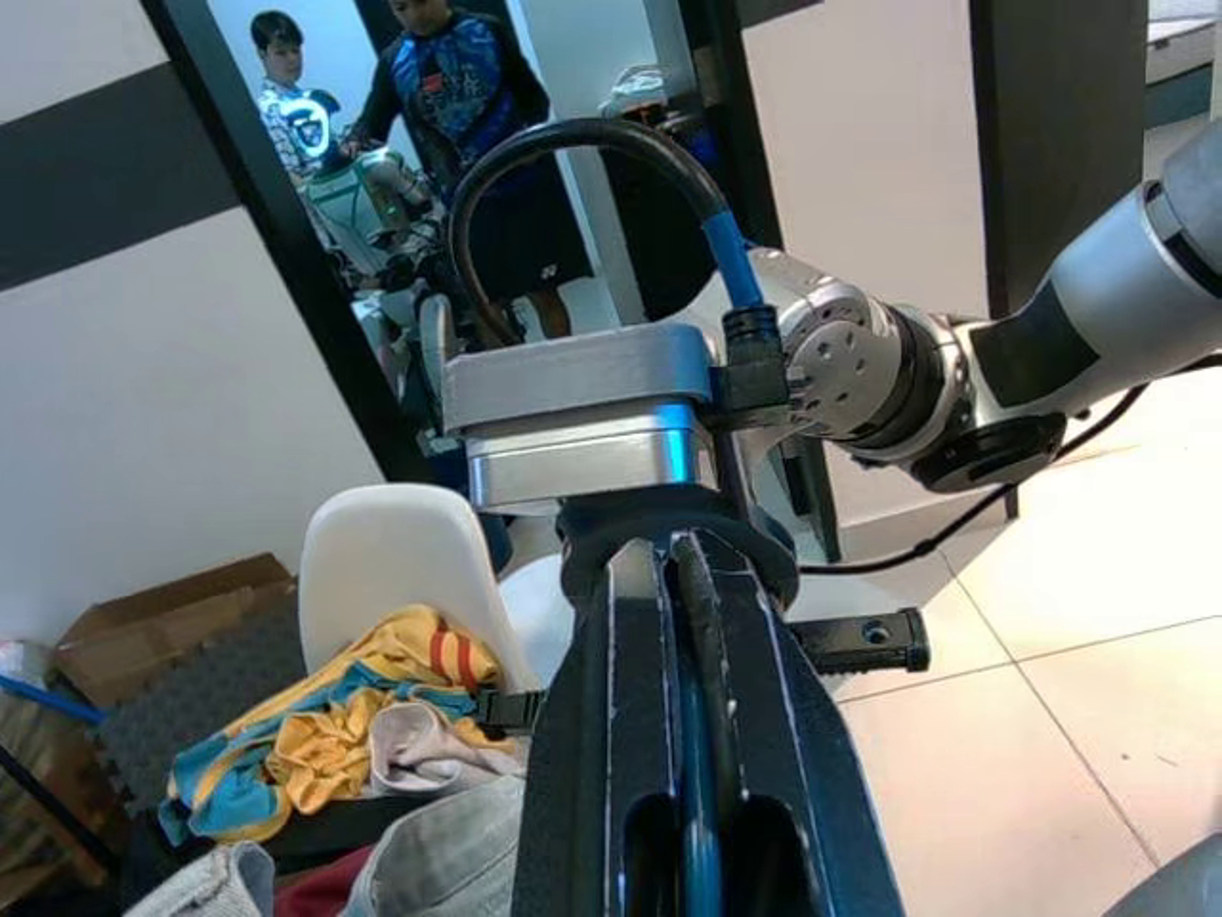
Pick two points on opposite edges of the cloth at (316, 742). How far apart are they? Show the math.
Physical size ≈ 34.3 cm
Endpoints: (170, 838), (474, 640)
Size in pixels = √((474 - 170)² + (838 - 640)²) = 363 px
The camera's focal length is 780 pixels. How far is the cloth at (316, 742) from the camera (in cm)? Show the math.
Distance from the camera = focal length · physical size / size in pixels = 780 · 34.3 / 363 = 73.7 cm
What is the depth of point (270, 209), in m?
1.01
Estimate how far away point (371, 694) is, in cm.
79.4
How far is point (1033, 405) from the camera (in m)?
0.32
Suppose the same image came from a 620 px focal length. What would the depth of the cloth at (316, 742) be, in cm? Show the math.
Distance from the camera = focal length · physical size / size in pixels = 620 · 34.3 / 363 = 58.6 cm
